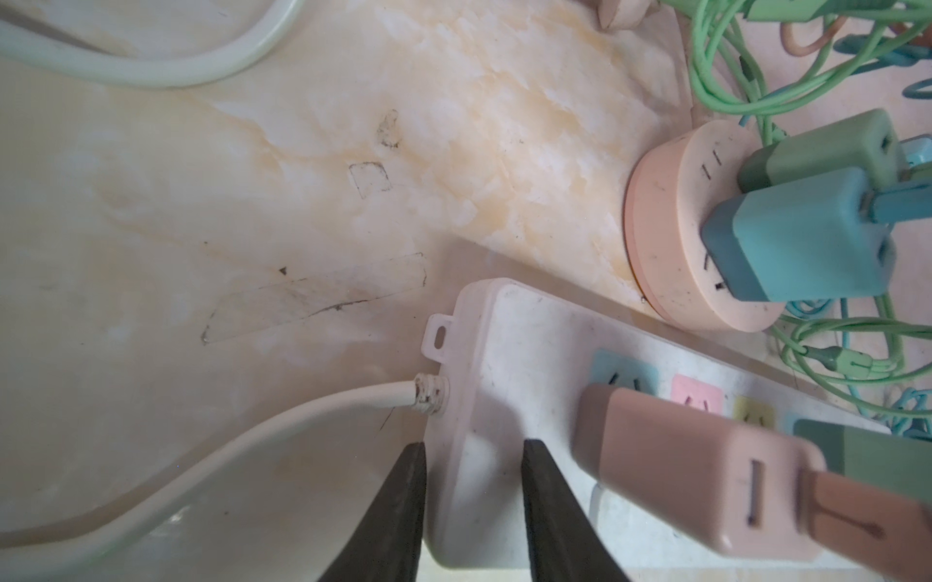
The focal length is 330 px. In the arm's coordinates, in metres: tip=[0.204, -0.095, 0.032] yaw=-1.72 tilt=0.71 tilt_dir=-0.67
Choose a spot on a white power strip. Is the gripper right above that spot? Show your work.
White power strip: pixel (522, 348)
Spot straight below the gripper: (468, 464)
Error right in the picture ≈ 0.018 m
Error up in the picture ≈ 0.031 m
Picture right, in the arm's axes = (cos(yaw), sin(yaw)) = (cos(-1.72), sin(-1.72)) = (-0.149, -0.989)
Picture up, in the arm's axes = (-sin(yaw), cos(yaw)) = (0.989, -0.149)
Move = error right × picture right + error up × picture up = 0.018 × (-0.149, -0.989) + 0.031 × (0.989, -0.149) = (0.028, -0.022) m
New position = tip + move = (0.204, -0.095) + (0.028, -0.022) = (0.232, -0.117) m
Distance to move = √(0.028² + (-0.022)²) = 0.036 m
Lined up (within 0.02 m)? 0.036 ≥ 0.02, so no
